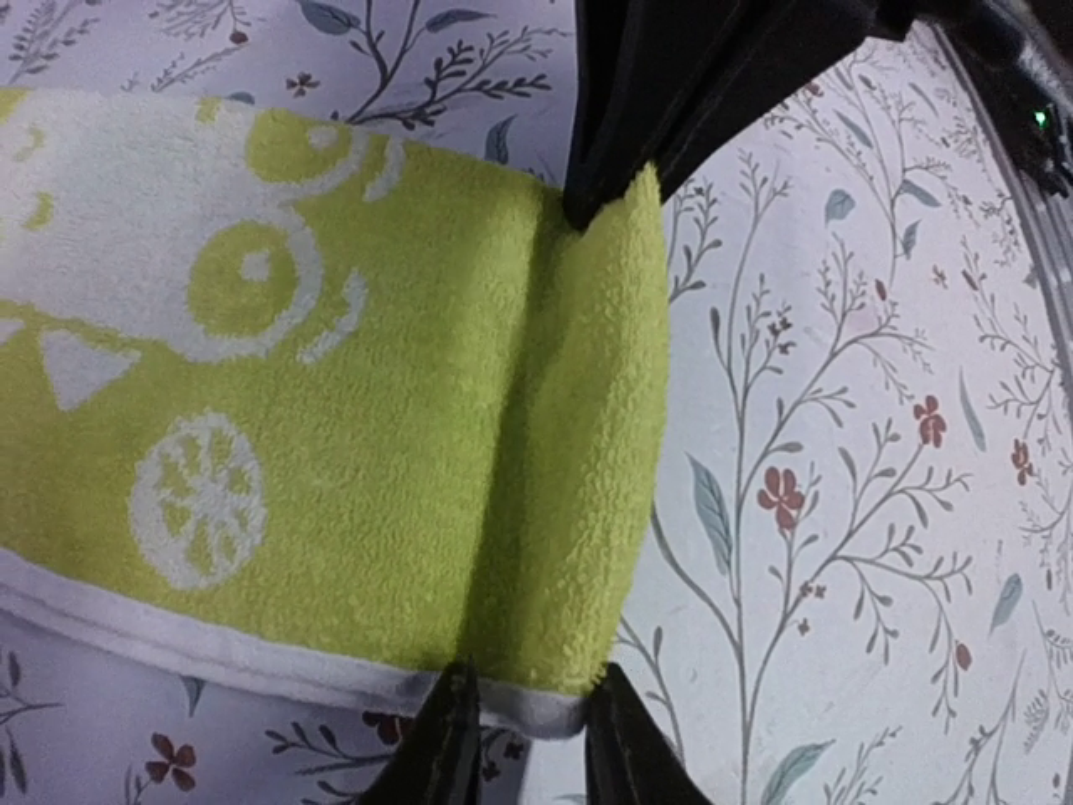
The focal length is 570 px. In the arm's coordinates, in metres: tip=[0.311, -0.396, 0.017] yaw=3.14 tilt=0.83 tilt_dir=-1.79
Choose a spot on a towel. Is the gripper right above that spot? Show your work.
Towel: pixel (332, 394)
Where the gripper would land: (534, 684)
Offset right in the image ≈ -0.039 m
Offset up in the image ≈ 0.054 m
Image right, in the arm's axes = (cos(yaw), sin(yaw)) = (cos(3.14), sin(3.14)) = (-1.000, 0.002)
Image up, in the arm's axes = (-sin(yaw), cos(yaw)) = (-0.002, -1.000)
Move = offset right · image right + offset up · image up = -0.039 · (-1.000, 0.002) + 0.054 · (-0.002, -1.000) = (0.039, -0.054) m
Goal = tip + move = (0.311, -0.396) + (0.039, -0.054) = (0.350, -0.450) m
Distance to move = √(0.039² + (-0.054)²) = 0.067 m
Lined up (within 0.02 m)? 0.067 ≥ 0.02, so no
